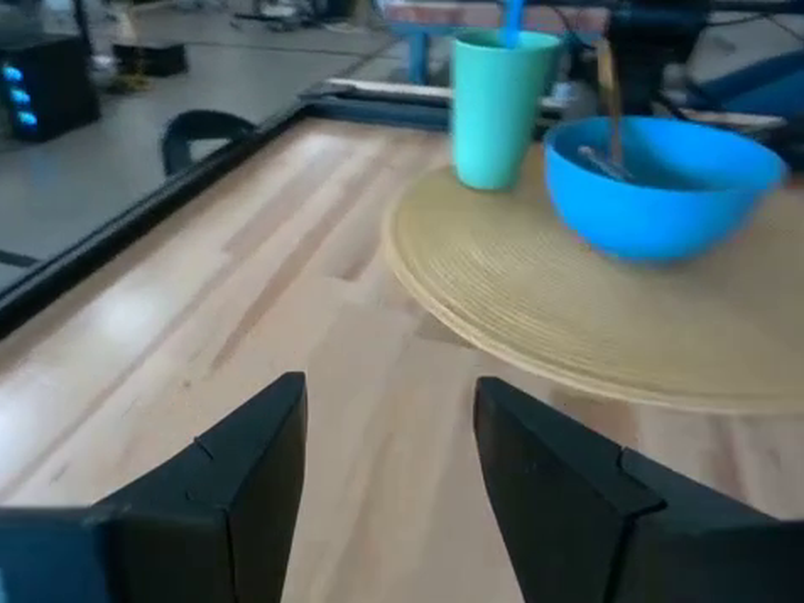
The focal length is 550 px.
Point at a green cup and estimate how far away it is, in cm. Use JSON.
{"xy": [504, 76], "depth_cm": 42.8}
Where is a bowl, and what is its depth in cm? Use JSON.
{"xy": [657, 218], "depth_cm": 32.8}
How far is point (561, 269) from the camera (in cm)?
41.0
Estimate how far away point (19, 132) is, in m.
3.233
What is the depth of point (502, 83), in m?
0.431
